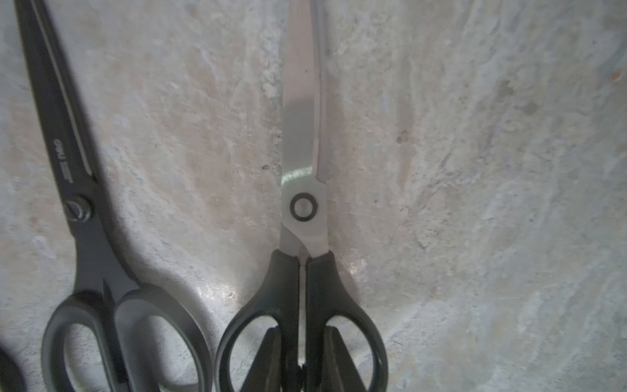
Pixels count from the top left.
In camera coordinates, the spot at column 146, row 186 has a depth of 92 millimetres.
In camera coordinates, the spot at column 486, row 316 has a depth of 119 millimetres.
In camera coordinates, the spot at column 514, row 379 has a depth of 128 millimetres.
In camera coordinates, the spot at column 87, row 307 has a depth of 92 millimetres.
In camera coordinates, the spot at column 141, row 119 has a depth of 87 millimetres.
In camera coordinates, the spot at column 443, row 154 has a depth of 101 millimetres.
